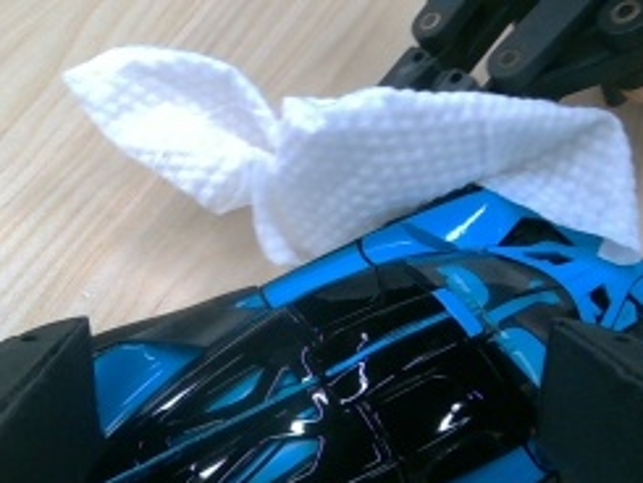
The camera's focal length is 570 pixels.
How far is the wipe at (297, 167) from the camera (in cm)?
13.2
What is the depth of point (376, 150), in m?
0.12
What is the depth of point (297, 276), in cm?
12.0
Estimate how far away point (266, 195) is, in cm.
13.2
